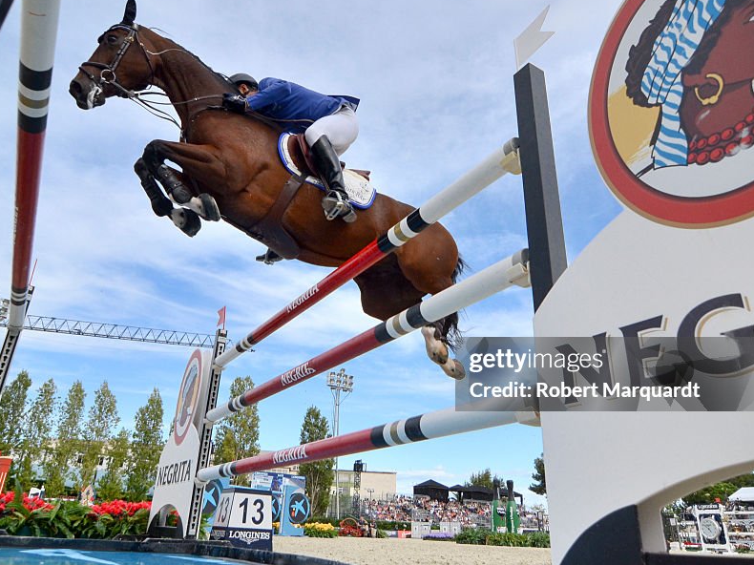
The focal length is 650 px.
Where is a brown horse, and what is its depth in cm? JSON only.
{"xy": [256, 178], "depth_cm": 313.8}
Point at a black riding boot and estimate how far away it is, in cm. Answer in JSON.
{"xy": [331, 181], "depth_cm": 309.3}
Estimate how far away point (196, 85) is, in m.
3.437
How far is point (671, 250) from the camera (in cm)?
156.5
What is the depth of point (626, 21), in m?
1.778
